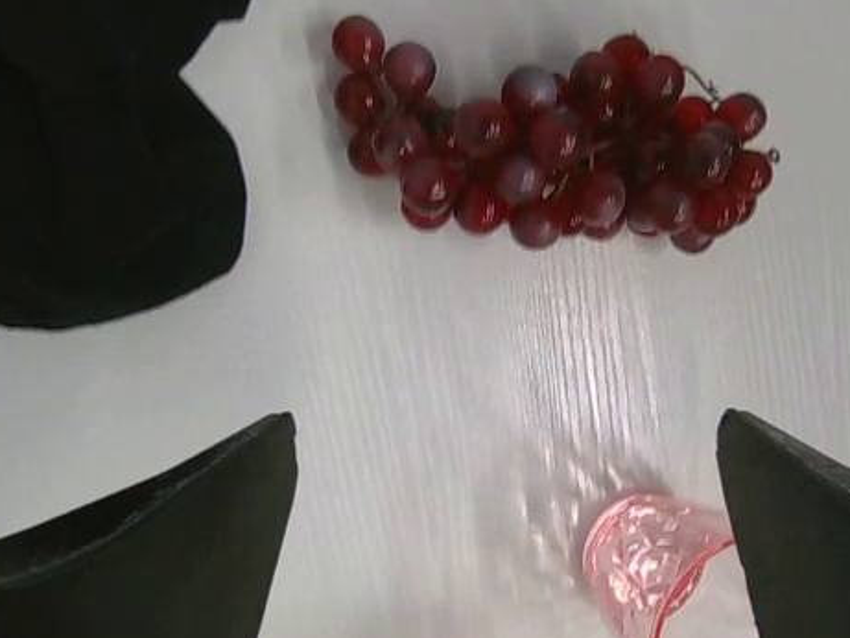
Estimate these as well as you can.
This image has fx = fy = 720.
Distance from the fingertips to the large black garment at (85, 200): 16.9 centimetres.
